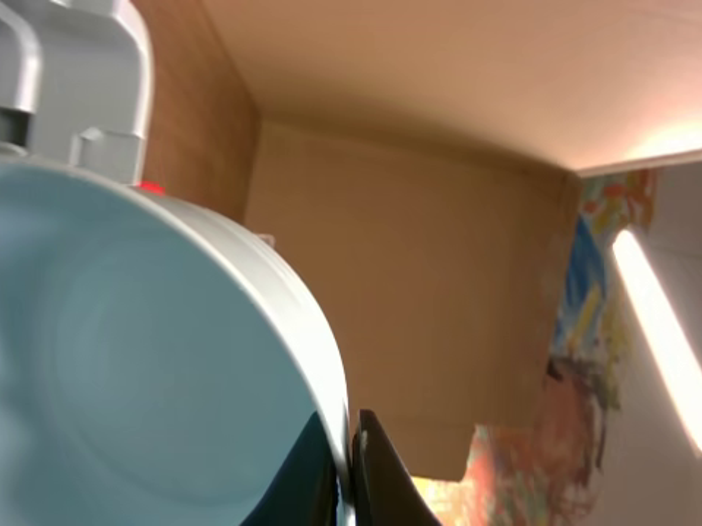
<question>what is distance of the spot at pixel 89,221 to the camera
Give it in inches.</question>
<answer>4.3 in.</answer>
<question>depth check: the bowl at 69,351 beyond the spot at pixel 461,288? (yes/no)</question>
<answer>No.</answer>
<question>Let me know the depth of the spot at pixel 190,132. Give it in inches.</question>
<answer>22.6 in.</answer>
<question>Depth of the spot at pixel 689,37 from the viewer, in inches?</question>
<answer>17.2 in.</answer>
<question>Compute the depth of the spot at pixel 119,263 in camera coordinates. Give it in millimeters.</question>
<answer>116 mm.</answer>
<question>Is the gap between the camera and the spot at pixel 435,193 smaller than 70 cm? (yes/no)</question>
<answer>No.</answer>
